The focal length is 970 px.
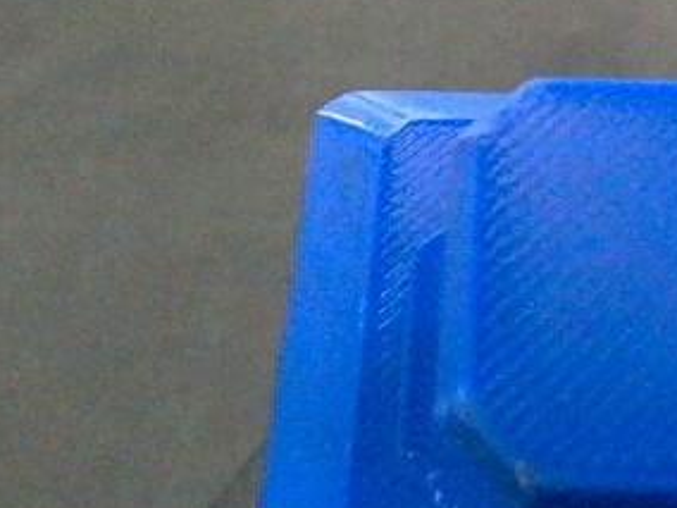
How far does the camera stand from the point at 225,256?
0.513 m

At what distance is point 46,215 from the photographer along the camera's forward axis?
0.556 meters

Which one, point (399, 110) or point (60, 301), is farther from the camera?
point (60, 301)

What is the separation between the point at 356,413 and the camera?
7.1cm

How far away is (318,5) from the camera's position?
0.767m

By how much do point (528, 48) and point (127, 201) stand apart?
0.303 meters

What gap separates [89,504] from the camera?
15.50 inches

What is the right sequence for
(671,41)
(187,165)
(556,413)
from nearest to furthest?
(556,413) < (187,165) < (671,41)

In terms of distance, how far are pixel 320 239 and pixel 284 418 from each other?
1.3 cm

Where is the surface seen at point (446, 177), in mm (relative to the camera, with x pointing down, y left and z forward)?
(-6, -8, 70)

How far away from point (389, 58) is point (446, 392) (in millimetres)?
638

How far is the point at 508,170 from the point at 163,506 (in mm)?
346

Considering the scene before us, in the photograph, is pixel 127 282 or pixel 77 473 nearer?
pixel 77 473

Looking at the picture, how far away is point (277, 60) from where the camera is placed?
691 mm

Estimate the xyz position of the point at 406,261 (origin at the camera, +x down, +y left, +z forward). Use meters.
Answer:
(0.000, -0.005, 0.070)

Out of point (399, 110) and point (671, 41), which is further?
point (671, 41)

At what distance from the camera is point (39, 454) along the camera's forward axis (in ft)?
1.367

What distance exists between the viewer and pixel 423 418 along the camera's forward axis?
0.070 meters

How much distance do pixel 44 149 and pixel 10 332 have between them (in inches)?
6.76

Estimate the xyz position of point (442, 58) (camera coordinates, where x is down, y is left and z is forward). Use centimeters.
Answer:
(-13.9, -7.4, 67.8)

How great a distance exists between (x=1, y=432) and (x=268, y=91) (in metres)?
0.303

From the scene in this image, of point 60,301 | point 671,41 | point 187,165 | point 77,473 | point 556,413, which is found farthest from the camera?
point 671,41

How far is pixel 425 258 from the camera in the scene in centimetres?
7.0
